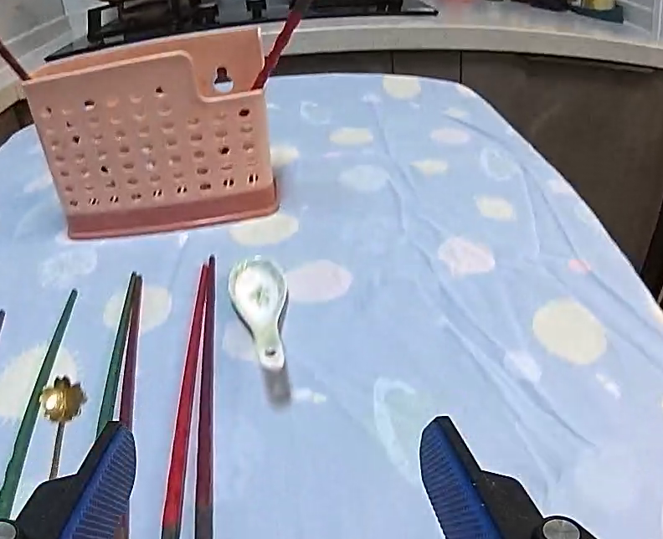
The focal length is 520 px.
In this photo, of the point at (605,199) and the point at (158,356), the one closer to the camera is the point at (158,356).
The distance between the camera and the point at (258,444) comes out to 245 mm.
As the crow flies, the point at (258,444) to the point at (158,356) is 91 mm.
